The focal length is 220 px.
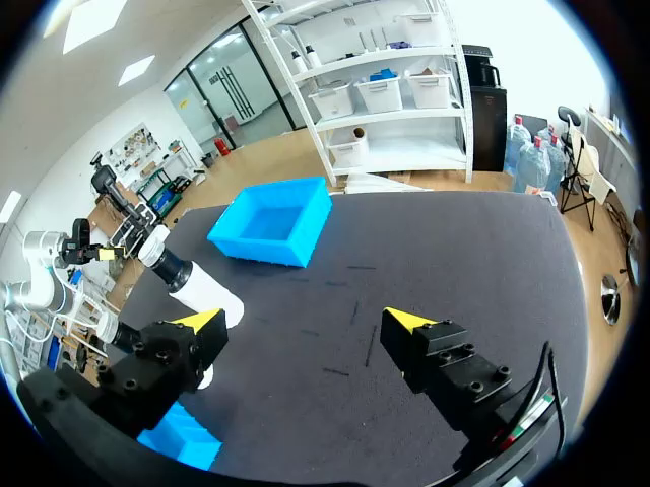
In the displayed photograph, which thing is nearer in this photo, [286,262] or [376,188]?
[286,262]

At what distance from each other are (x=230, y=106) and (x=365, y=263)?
4401mm

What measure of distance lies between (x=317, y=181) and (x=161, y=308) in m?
0.514

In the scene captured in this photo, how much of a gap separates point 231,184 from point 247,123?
1665mm

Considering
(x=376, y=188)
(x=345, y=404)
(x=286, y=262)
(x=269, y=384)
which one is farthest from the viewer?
(x=376, y=188)

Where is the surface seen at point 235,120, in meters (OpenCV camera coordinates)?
(-1.578, -2.370, 3.657)

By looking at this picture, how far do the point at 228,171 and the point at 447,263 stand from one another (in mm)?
3648

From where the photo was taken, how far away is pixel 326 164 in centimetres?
170.1

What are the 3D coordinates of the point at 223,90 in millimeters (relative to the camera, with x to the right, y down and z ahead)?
(-1727, -2839, 3164)

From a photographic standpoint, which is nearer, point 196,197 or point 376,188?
point 376,188

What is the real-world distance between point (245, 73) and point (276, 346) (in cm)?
412.3

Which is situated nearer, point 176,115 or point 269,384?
point 269,384

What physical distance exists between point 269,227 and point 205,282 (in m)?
0.225

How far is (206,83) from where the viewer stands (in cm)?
306.6

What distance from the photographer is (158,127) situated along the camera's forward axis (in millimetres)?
3366

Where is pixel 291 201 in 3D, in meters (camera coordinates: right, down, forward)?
(-0.049, -0.083, 0.484)

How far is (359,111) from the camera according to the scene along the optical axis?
1.315 m

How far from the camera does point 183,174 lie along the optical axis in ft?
13.207

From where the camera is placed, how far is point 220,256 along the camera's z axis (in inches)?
19.42

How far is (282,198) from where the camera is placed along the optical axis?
0.490 meters

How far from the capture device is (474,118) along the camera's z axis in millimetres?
989

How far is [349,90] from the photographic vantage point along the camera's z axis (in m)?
1.246

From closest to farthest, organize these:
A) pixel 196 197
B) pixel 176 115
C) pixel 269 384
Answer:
pixel 269 384 < pixel 196 197 < pixel 176 115
